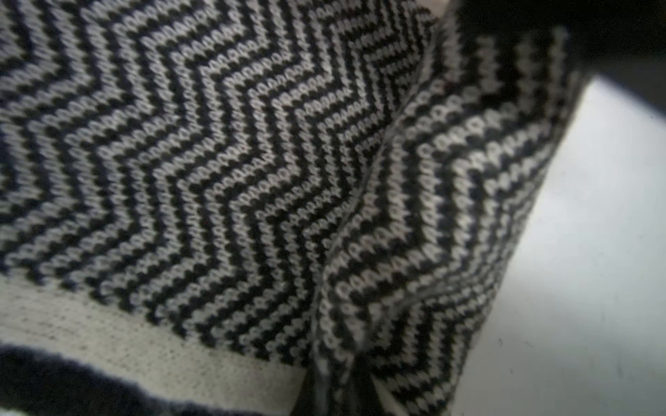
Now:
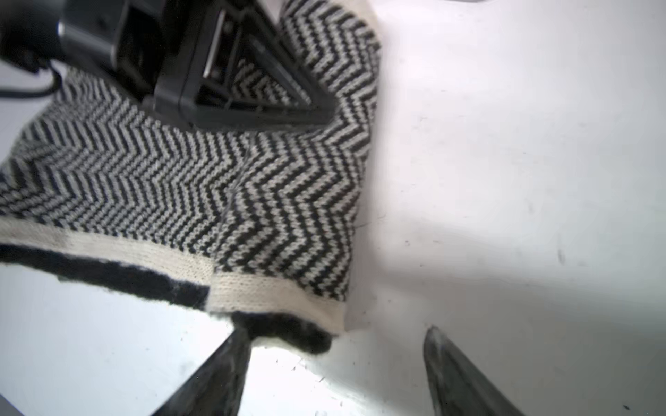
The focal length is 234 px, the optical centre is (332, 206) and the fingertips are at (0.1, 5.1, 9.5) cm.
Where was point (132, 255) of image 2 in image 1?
[25, 323]
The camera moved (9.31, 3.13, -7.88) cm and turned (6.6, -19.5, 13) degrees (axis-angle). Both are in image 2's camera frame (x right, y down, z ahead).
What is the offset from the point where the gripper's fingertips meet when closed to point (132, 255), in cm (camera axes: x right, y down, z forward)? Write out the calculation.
Match in image 1: (25, 323)
Lens distortion: small
With the camera's turn undone = (25, 323) rotated by (-6.6, 19.5, -13) degrees = (193, 366)
Shift in y = 366 - 255 = 111 px
Pixels from centre = 366 - 206 = 160 px
Depth = (focal length * move down - pixels from centre * move ahead) / shift = (234 * 3.13 - 160 * (-7.88)) / 111 = (732.42 - (-1260.8)) / 111 = 1993.22 / 111 = 18.0 cm
Right of the camera: about -15.5 cm
Down from the camera: about 3.5 cm
Offset = (right, down, depth) - fingertips = (-15.5, 3.5, 18.0) - (0.1, 5.1, 9.5) = (-15.6, -1.6, 8.5) cm
Between the fingers? no
